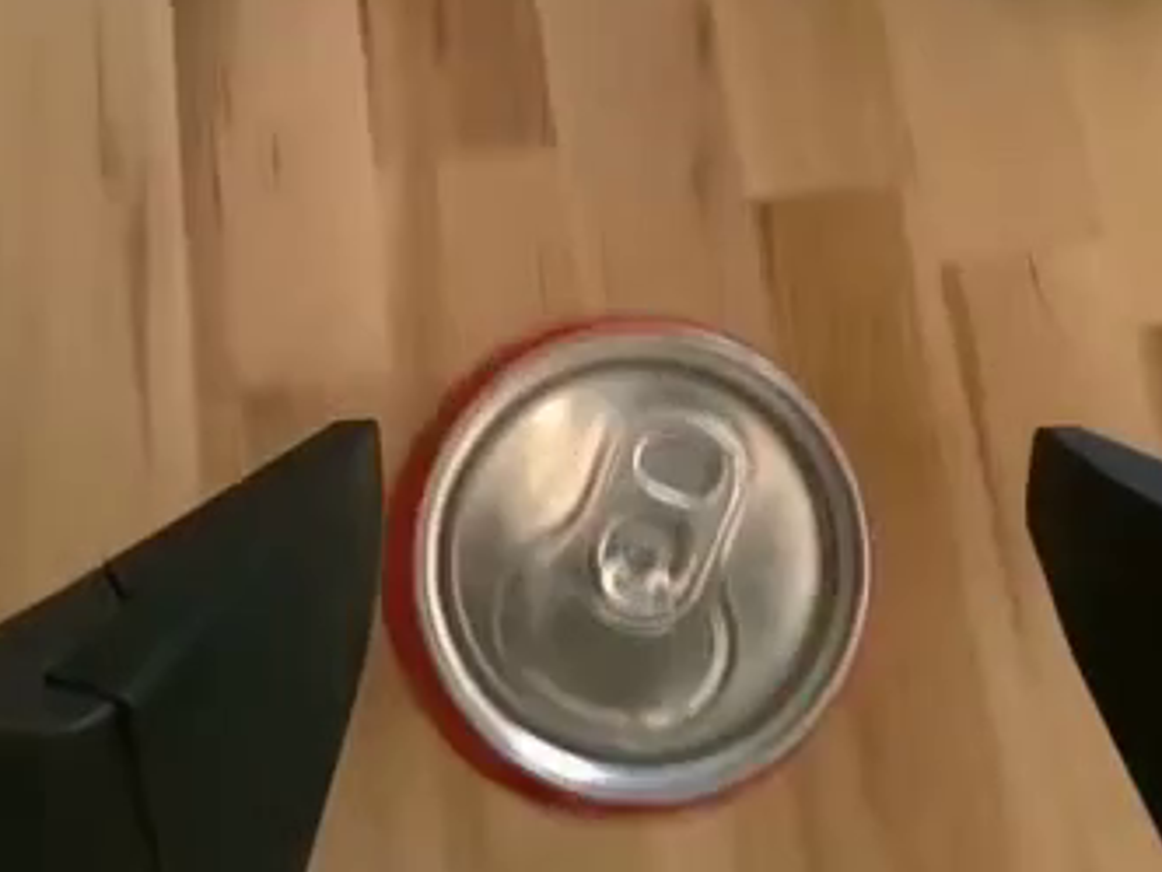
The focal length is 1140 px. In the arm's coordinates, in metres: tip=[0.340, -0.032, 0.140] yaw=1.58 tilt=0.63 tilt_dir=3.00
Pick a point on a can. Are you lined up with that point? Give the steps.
Can: at (624, 593)
Where the gripper would land if it went straight down: (692, 492)
Offset right in the image ≈ -0.008 m
Offset up in the image ≈ -0.012 m
Image right, in the arm's axes = (cos(yaw), sin(yaw)) = (cos(1.58), sin(1.58)) = (-0.009, 1.000)
Image up, in the arm's axes = (-sin(yaw), cos(yaw)) = (-1.000, -0.009)
Move = offset right * image right + offset up * image up = -0.008 * (-0.009, 1.000) + (-0.012) * (-1.000, -0.009) = (0.012, -0.008) m
Target = tip + move = (0.340, -0.032) + (0.012, -0.008) = (0.352, -0.040) m
Length of the move = sqrt(0.012^2 + (-0.008)^2) = 0.014 m
Lined up (within 0.02 m)? 0.014 < 0.02, so yes
